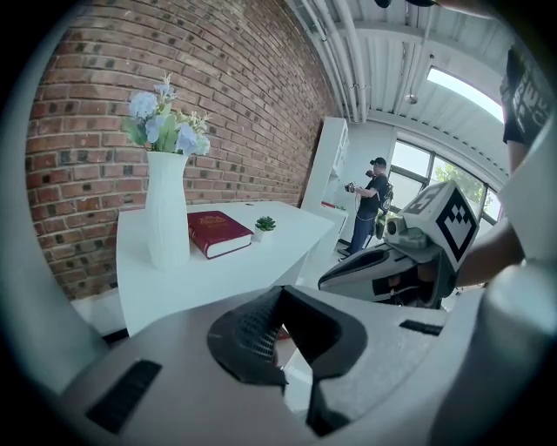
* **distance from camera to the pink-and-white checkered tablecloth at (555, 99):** not in this picture
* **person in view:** true
